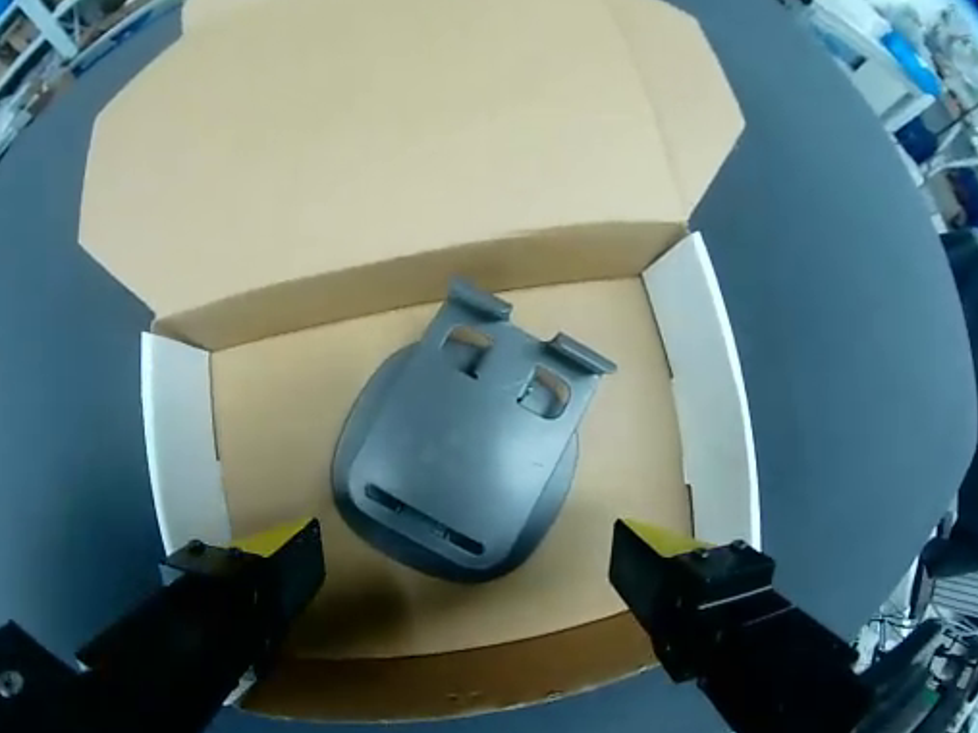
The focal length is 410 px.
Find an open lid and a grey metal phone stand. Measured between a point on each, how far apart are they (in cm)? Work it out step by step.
Open lid: at (392, 105), depth ≈ 10.9 cm
Grey metal phone stand: at (460, 446), depth ≈ 13.4 cm
Difference across the image ≈ 11.5 cm
Depth difference = 13.4 - 10.9 = 2.5 cm
Straight-line distance = √(difference across the image² + depth difference²) = √(11.5² + 2.5²) = 11.8 cm
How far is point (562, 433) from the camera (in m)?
0.14
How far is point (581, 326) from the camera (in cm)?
15.9
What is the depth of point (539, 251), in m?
0.13
